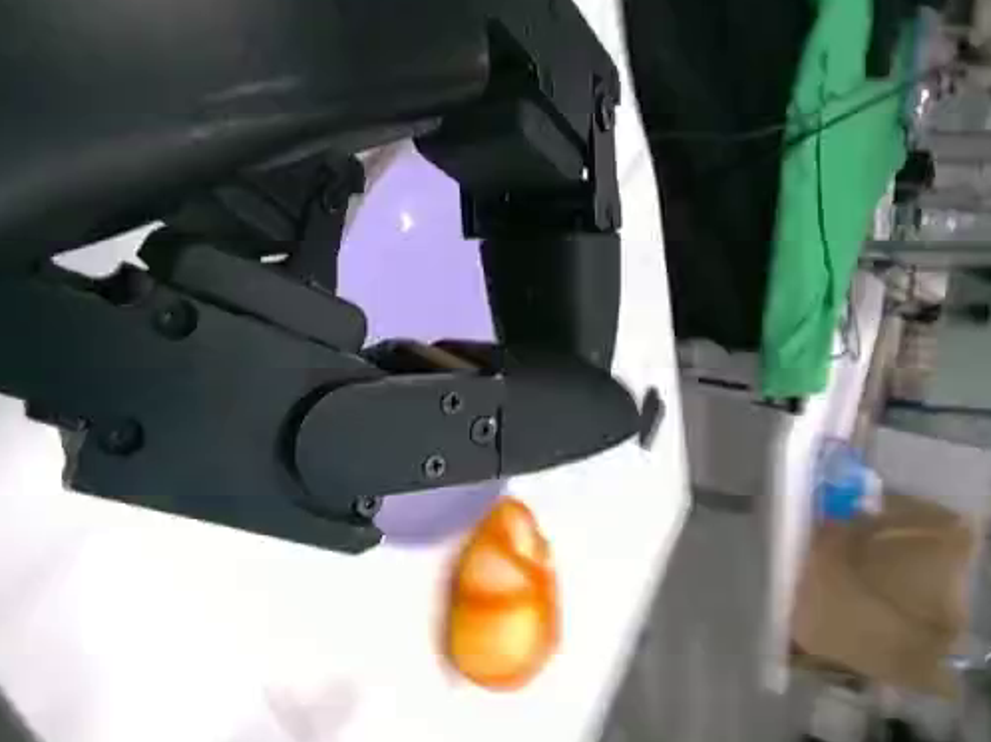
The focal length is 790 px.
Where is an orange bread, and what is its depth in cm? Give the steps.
Location: (498, 593)
Opposite edges: (492, 689), (519, 500)
Size in pixels = sqrt((519 - 492)^2 + (689 - 500)^2) = 191 px
Real size: about 10.3 cm
Depth = focal length * real size / size in pixels = 790 * 10.3 / 191 = 42.6 cm
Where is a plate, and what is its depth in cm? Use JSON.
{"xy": [414, 233], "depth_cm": 36.9}
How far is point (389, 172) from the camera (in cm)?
34.4
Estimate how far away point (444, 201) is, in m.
0.385
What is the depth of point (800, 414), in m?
0.935
